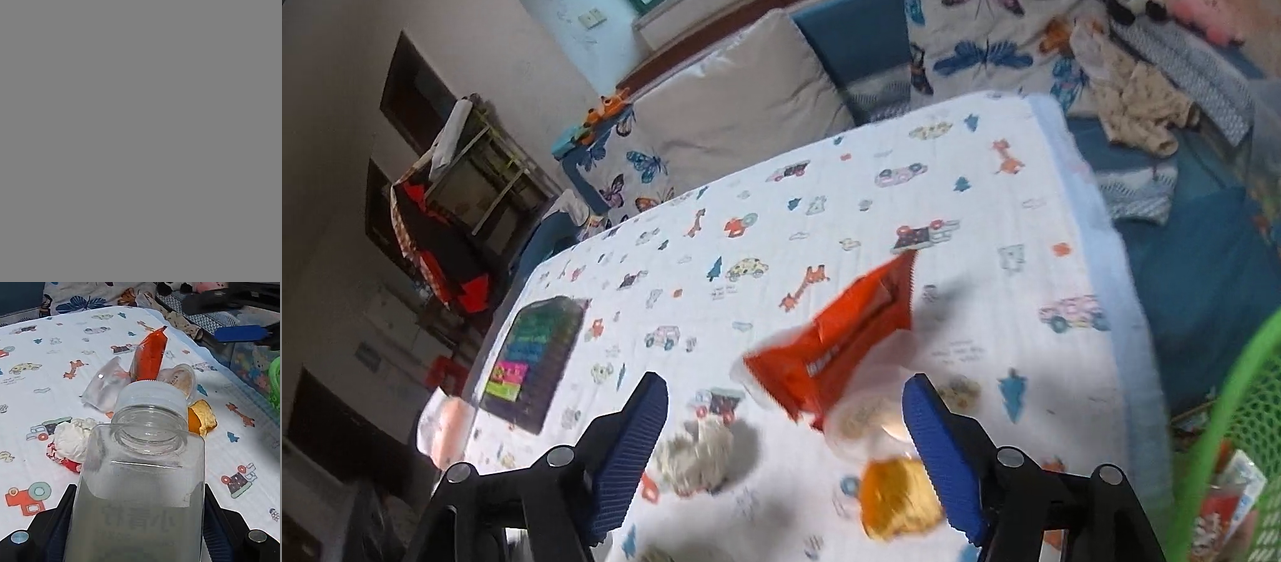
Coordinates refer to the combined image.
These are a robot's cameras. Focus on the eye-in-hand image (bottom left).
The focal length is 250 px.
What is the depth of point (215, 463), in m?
0.273
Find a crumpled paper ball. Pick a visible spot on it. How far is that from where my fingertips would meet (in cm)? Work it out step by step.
Where the fingertips would meet: pixel (135, 491), depth ≈ 13.1 cm
Crumpled paper ball: pixel (71, 440), depth ≈ 20.1 cm
Ahead = object depth - fingertip depth = 20.1 - 13.1 = 7.0 cm
Right of the fingertips ≈ -5.3 cm
Down from the fingertips ≈ -2.4 cm
Straight-line distance = sqrt(ahead^2 + right^2 + down^2) = sqrt(7.0^2 + (-5.3)^2 + (-2.4)^2) = 9.1 cm
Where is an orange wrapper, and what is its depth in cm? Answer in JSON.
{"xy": [150, 353], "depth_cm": 25.9}
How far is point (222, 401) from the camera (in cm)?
35.4
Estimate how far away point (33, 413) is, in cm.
28.7
